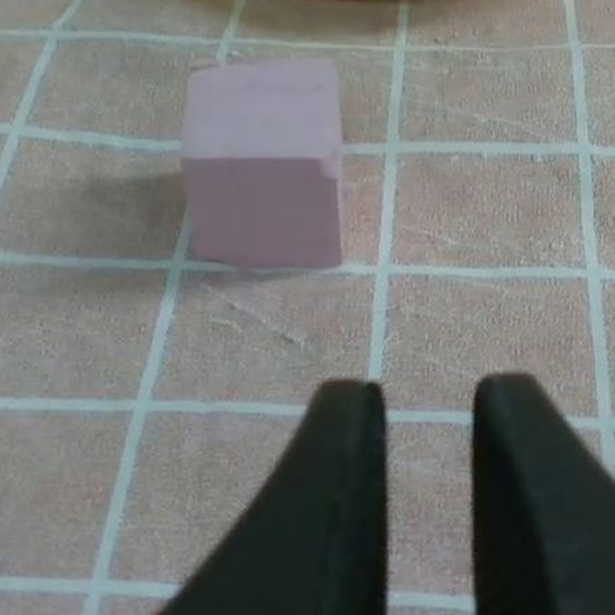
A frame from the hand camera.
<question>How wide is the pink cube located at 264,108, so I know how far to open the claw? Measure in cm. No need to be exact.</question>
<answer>3</answer>
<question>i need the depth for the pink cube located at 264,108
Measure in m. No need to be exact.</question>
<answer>0.28</answer>
